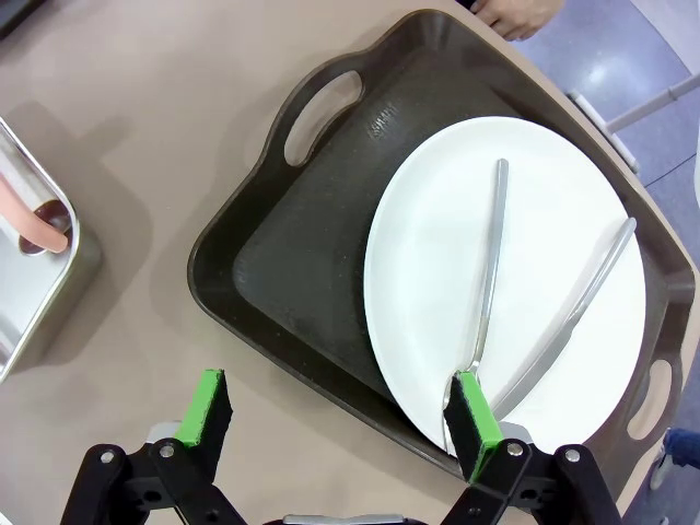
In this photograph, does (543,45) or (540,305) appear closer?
(540,305)

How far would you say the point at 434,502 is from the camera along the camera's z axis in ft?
0.812

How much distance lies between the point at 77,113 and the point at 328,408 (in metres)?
0.275

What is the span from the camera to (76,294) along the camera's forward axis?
20.5cm

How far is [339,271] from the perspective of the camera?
252 millimetres

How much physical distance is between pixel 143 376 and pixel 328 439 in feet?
0.408

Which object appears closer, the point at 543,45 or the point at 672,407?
the point at 672,407

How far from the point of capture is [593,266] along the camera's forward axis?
287 mm

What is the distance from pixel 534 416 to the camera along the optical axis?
254 millimetres

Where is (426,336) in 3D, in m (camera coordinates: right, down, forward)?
(0.048, 0.042, 0.248)

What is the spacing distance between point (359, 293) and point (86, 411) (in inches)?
7.86

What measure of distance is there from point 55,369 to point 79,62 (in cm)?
23.0

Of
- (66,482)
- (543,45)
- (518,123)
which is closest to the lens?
(66,482)

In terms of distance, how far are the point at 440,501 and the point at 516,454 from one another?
20.2 centimetres

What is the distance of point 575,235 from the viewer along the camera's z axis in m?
0.286

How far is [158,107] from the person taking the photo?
0.238 metres

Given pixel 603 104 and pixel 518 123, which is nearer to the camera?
pixel 518 123

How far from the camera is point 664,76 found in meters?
1.523

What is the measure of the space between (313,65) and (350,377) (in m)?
0.221

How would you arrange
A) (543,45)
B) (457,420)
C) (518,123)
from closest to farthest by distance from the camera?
(457,420), (518,123), (543,45)

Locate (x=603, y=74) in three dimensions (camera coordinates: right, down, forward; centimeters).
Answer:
(114.7, -88.8, 138.9)

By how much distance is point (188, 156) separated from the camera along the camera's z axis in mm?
239

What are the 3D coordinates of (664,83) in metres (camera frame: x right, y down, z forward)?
(1.725, -1.026, 1.507)
